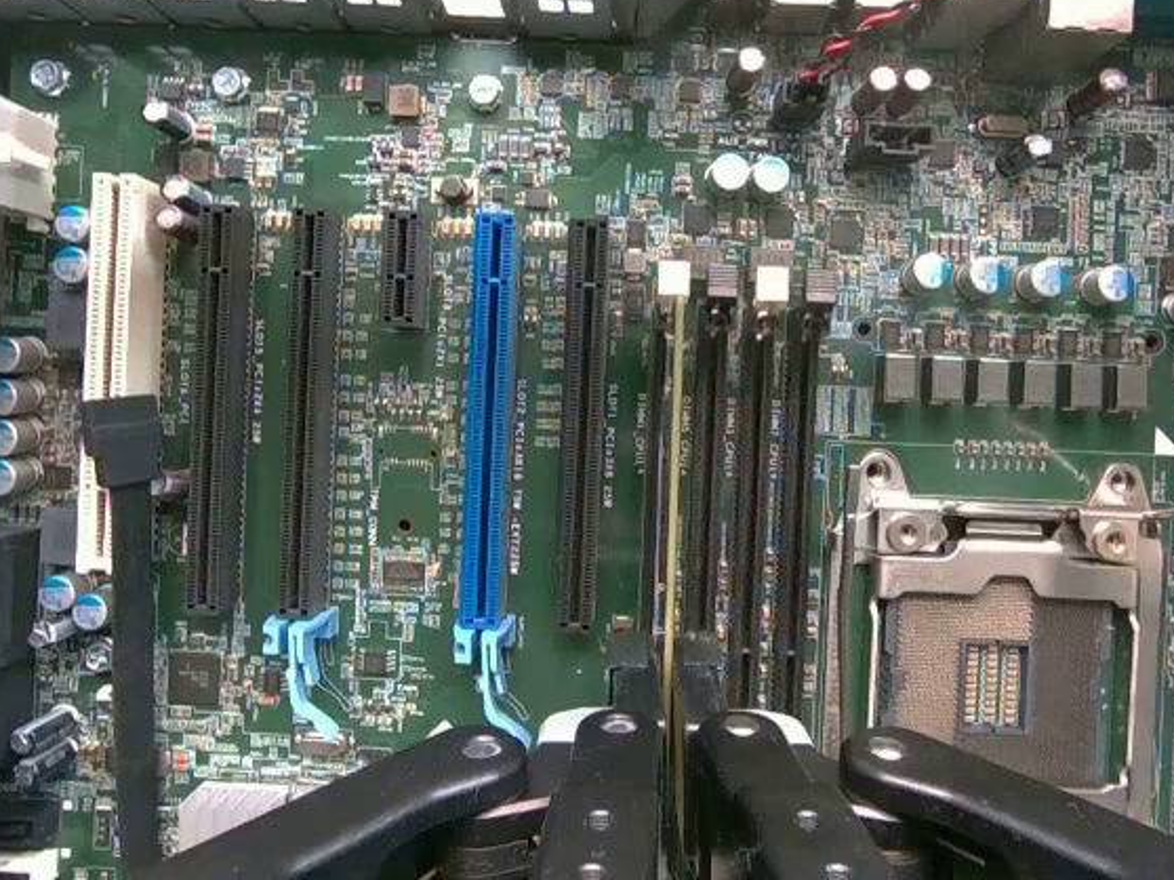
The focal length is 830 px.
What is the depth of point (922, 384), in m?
0.19
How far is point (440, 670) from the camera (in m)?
0.19
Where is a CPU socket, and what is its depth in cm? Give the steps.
Position in the image: (996, 651)
Edge pixels: (871, 629), (1161, 644)
Size in pixels = √((1161 − 871)² + (644 − 629)²) = 290 px
Real size ≈ 6.7 cm
Distance from the camera = focal length × real size / size in pixels = 830 × 6.7 / 290 = 19.2 cm
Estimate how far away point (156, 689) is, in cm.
19.1
